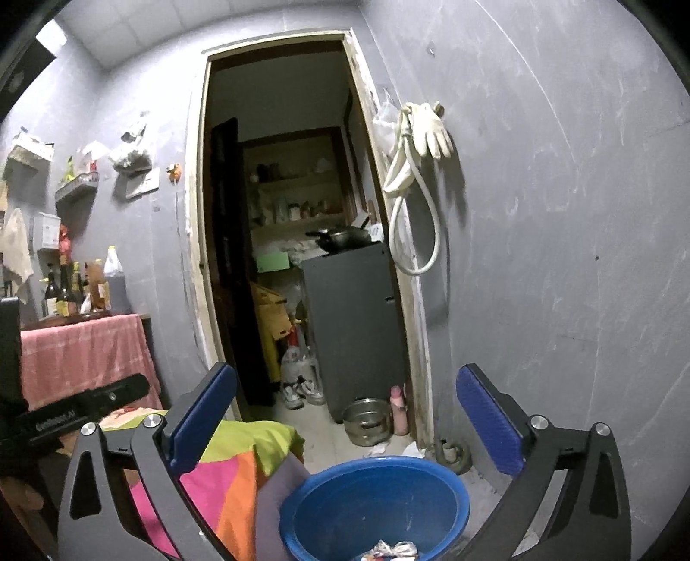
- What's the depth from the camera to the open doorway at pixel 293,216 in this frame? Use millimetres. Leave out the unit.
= 2084
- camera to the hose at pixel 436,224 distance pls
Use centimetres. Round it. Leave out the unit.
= 76
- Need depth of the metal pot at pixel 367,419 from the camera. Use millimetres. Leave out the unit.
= 1056
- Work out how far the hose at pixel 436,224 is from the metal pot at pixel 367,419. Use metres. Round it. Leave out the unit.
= 0.84
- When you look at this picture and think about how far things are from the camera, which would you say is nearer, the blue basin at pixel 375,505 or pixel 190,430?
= pixel 190,430
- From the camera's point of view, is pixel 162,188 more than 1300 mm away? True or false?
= False.
